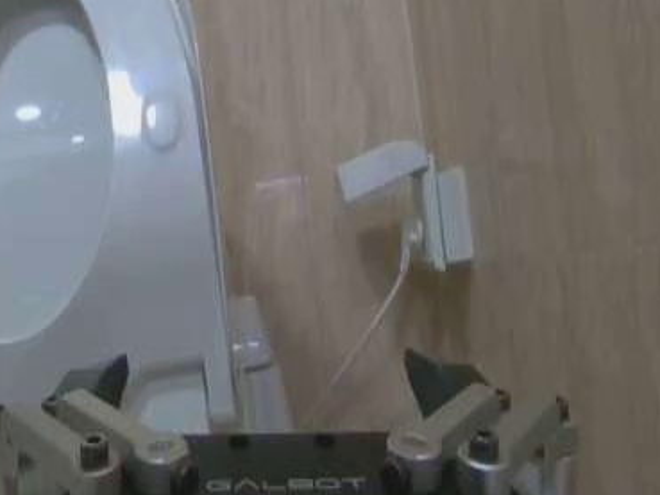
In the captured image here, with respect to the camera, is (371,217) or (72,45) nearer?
(72,45)

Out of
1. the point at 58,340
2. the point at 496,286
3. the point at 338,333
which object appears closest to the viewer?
the point at 58,340

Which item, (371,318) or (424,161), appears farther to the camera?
(371,318)

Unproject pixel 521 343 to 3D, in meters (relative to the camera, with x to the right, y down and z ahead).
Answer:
(0.193, 0.073, 0.635)

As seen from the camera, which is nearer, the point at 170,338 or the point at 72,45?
the point at 170,338

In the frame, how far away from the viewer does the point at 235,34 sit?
879mm

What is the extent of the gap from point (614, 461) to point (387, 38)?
565 millimetres

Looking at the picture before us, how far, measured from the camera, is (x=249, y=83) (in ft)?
2.878

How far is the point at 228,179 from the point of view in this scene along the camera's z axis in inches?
33.97

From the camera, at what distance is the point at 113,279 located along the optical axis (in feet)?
1.556

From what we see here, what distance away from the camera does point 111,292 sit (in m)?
0.475

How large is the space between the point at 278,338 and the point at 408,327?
7.43 inches

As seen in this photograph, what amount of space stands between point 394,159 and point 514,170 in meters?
0.180

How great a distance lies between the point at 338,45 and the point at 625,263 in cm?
54.4

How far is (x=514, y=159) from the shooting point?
1.992 feet

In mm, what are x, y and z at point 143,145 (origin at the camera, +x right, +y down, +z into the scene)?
(-165, -68, 492)

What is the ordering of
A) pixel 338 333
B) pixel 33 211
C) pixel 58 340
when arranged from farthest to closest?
1. pixel 338 333
2. pixel 33 211
3. pixel 58 340

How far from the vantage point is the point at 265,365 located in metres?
0.650

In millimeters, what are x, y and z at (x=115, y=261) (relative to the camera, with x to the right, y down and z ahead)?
(-183, 9, 474)

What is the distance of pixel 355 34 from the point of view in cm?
89.7

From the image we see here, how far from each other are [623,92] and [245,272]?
55.2 centimetres

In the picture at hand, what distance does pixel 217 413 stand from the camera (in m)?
0.495

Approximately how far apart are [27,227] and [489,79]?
1.629 ft
